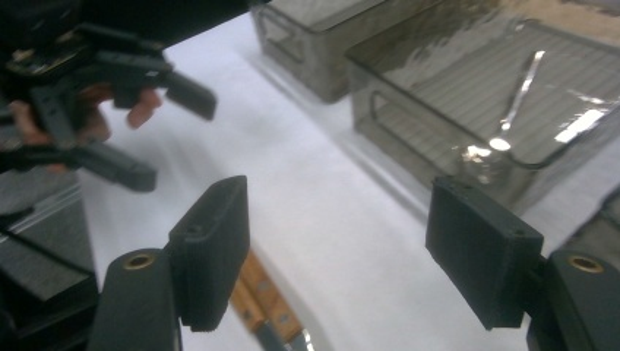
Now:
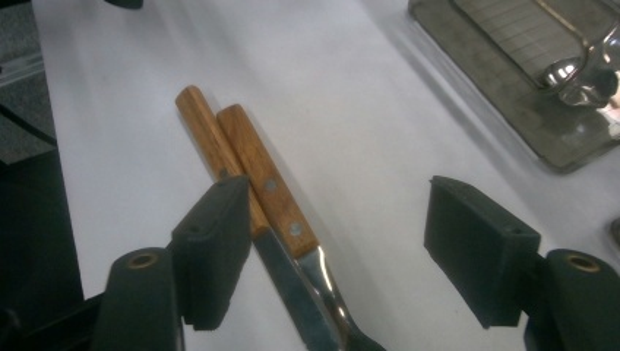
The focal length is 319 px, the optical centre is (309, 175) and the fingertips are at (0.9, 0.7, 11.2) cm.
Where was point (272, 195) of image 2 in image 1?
[264, 293]
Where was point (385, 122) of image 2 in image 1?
[347, 217]
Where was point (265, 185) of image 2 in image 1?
[258, 286]
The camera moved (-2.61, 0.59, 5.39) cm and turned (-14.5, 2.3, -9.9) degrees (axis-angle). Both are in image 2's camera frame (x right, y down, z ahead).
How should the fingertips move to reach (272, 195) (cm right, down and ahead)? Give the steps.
Match in image 1: (264, 293)
Lens distortion: small
Corrected for the turn = (264, 293) rotated by (14.5, -2.3, 9.9) degrees = (242, 198)
Parallax in x = 242 - 272 = -30 px
Pixels from centre = 242 - 309 = -67 px
Depth = (focal length · move right - pixels from centre · move ahead) / parallax = (319 · (-2.61) - (-67) · 5.39) / (-30) = (-832.59 - (-361.13)) / (-30) = -471.46 / (-30) = 15.7 cm
Right of the camera = (x - centre x) · depth / focal length = (272 - 309) · 15.7 / 319 = -1.8 cm
Down from the camera = (y - centre y) · depth / focal length = (195 - 175) · 15.7 / 319 = 1.0 cm
Offset = (right, down, depth) - fingertips = (-1.8, 1.0, 15.7) - (0.9, 0.7, 11.2) = (-2.7, 0.3, 4.5) cm
Between the fingers? no
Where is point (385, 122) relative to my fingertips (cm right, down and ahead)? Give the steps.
Match in image 1: (347, 217)
Lens distortion: small
Corrected for the turn = (347, 217) rotated by (14.5, -2.3, 9.9) degrees = (333, 141)
Parallax in x = 333 - 385 = -52 px
Pixels from centre = 333 - 309 = 24 px
Depth = (focal length · move right - pixels from centre · move ahead) / parallax = (319 · (-2.61) - 24 · 5.39) / (-52) = (-832.59 - 129.36) / (-52) = -961.95 / (-52) = 18.5 cm
Right of the camera = (x - centre x) · depth / focal length = (385 - 309) · 18.5 / 319 = 4.4 cm
Down from the camera = (y - centre y) · depth / focal length = (122 - 175) · 18.5 / 319 = -3.1 cm
Offset = (right, down, depth) - fingertips = (4.4, -3.1, 18.5) - (0.9, 0.7, 11.2) = (3.5, -3.8, 7.3) cm
Between the fingers? no
